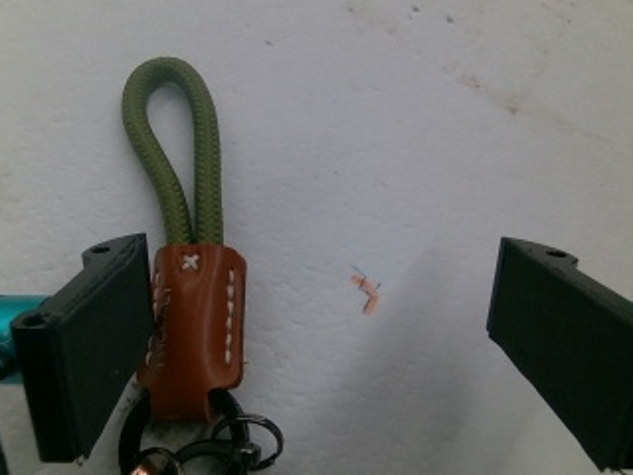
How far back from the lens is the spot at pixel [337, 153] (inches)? That's 5.4 inches.
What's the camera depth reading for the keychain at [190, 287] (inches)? 3.8 inches from the camera.
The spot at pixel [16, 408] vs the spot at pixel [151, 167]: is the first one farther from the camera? nope
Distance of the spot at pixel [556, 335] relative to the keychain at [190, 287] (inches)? Close to 2.9 inches.
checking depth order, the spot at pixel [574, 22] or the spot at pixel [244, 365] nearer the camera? The spot at pixel [244, 365] is closer.
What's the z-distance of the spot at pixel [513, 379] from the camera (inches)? The depth is 4.6 inches.
